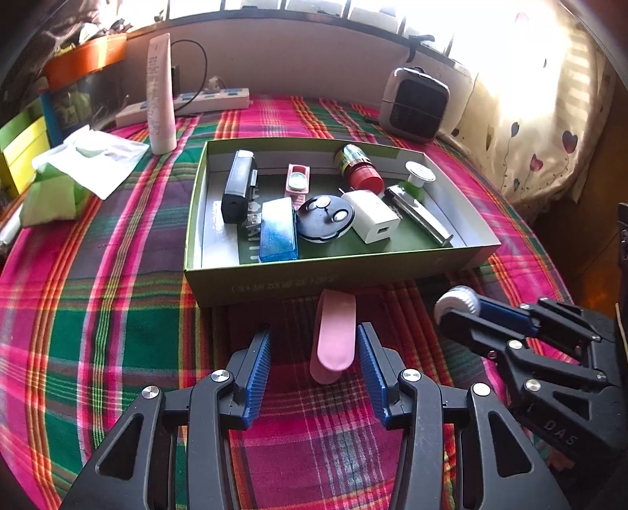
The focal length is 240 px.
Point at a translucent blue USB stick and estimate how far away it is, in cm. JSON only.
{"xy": [278, 236], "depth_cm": 14.4}
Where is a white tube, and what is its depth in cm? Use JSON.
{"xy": [160, 108], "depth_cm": 17.8}
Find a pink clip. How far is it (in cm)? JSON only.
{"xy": [334, 328], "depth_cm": 11.8}
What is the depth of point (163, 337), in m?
0.113
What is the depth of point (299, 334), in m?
0.131
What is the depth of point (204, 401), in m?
0.063
